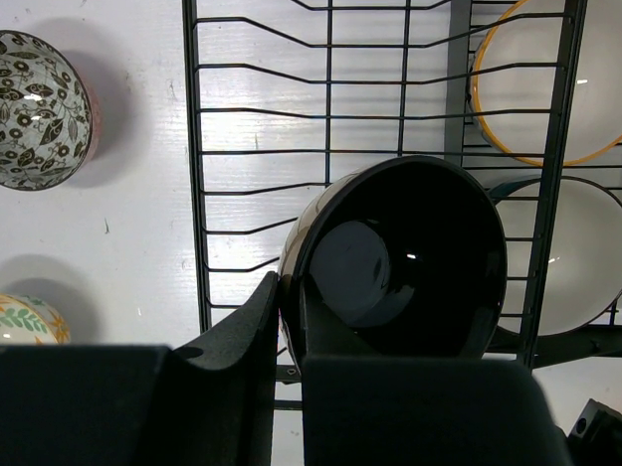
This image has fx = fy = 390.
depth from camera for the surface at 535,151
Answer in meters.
Estimated at 0.266 meters.
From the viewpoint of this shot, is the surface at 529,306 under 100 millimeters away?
no
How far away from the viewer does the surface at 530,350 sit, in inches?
Its depth is about 9.3 inches.
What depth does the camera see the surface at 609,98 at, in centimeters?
The camera is 25.5 centimeters from the surface at 609,98.
